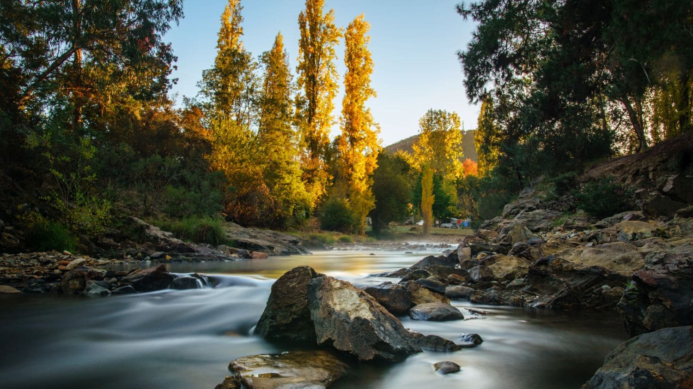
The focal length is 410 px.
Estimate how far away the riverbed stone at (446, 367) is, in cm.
373.4
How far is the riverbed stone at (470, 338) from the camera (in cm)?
463.3
